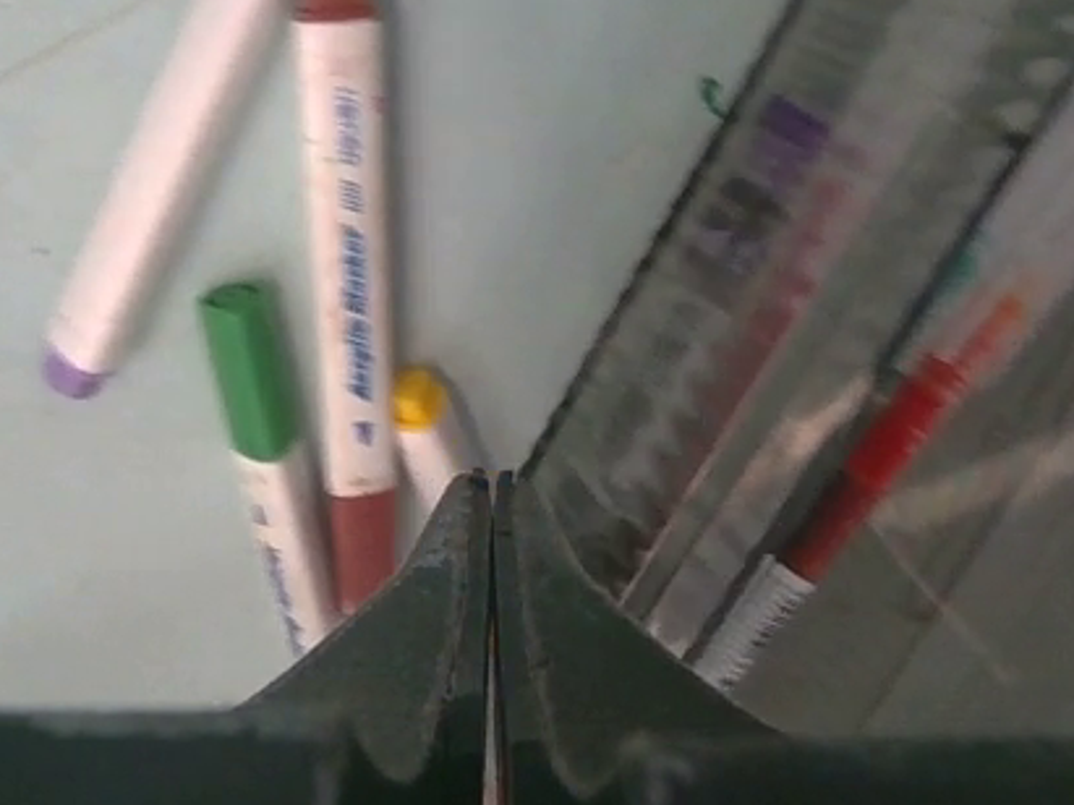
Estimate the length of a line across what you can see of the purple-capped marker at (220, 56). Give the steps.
True span ~ 1.3 cm
Endpoints: (179, 37), (257, 74)
Apparent span = sqrt((257 - 179)**2 + (74 - 37)**2) = 86 px
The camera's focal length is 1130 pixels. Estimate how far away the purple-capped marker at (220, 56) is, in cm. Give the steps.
Distance from the camera = focal length * true span / apparent span = 1130 * 1.3 / 86 = 17.1 cm
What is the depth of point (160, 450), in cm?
20.5
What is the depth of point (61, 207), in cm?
18.1
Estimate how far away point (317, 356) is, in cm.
20.5
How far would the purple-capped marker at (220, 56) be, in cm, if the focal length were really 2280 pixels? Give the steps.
Distance from the camera = focal length * true span / apparent span = 2280 * 1.3 / 86 = 34.5 cm
